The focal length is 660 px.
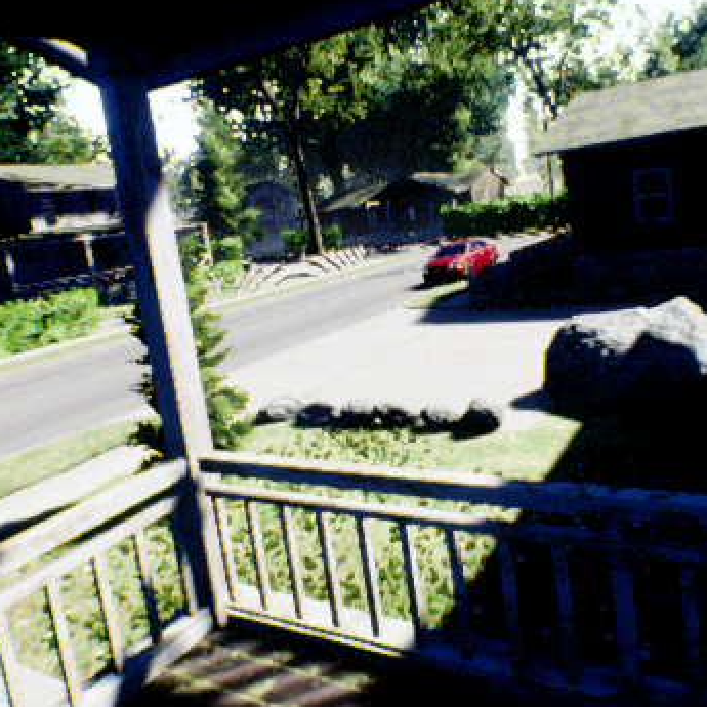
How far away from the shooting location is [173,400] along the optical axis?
13.0ft

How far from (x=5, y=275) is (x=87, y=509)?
146 ft

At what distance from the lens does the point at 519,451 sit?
28.7 ft

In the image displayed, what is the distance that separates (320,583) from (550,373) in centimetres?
600

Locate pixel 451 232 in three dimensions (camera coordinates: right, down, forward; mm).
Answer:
(8858, -10883, 57392)

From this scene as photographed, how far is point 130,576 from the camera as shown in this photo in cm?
719

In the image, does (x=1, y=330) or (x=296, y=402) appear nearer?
(x=296, y=402)

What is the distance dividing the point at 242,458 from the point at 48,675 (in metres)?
3.35

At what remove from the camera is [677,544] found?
8.78 ft

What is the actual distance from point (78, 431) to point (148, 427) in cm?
534

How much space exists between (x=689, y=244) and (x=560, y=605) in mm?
18654

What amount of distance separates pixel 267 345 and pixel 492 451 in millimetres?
11418

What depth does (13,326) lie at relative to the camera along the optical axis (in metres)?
24.4

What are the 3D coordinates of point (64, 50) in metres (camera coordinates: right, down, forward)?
(-1.76, -1.86, 3.95)

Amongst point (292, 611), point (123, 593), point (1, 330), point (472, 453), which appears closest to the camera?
point (292, 611)

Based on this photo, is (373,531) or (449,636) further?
(373,531)

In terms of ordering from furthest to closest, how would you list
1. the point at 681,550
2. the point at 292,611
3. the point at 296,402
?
the point at 296,402 → the point at 292,611 → the point at 681,550

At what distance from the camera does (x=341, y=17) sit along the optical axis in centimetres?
333

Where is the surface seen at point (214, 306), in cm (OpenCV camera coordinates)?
(-650, -231, 3123)

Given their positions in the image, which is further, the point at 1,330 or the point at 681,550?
the point at 1,330

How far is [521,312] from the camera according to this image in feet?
60.7

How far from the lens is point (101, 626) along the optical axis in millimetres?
6314

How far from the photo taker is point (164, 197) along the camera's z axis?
12.6 ft
